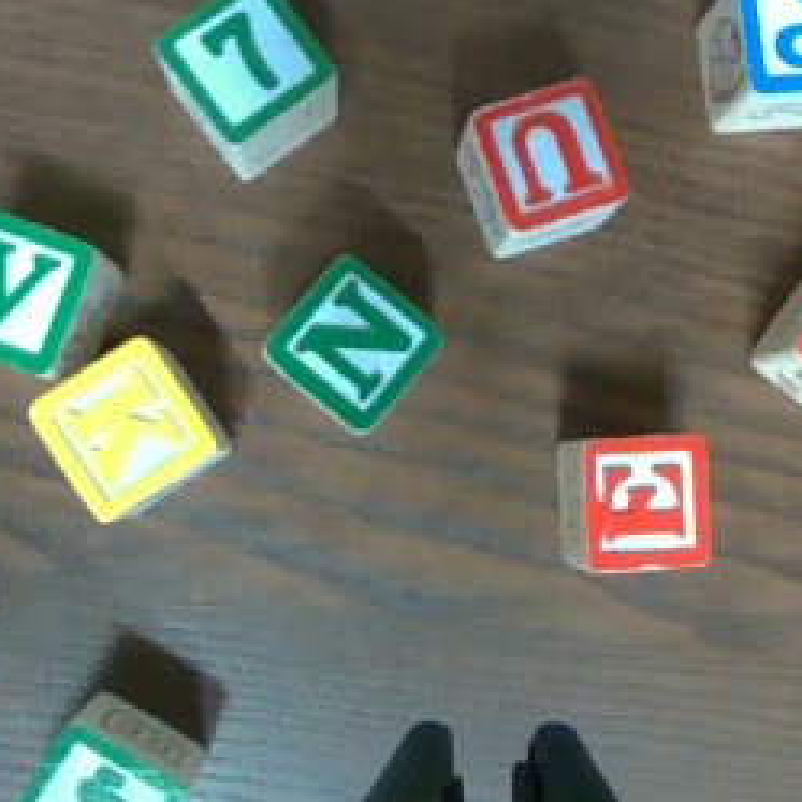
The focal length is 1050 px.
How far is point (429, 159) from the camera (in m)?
0.265
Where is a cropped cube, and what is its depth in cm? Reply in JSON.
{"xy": [104, 800], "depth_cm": 21.9}
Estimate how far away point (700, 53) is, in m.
0.275
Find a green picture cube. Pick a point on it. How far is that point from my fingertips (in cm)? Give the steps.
Where the fingertips would meet: at (470, 784), depth ≈ 9.5 cm
Green picture cube: at (355, 343), depth ≈ 23.0 cm
Ahead = object depth - fingertip depth = 23.0 - 9.5 = 13.5 cm
Right of the fingertips ≈ -2.7 cm
Down from the fingertips ≈ -4.9 cm
Total distance = √(ahead² + right² + down²) = √(13.5² + (-2.7)² + (-4.9)²) = 14.6 cm
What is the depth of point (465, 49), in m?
0.268
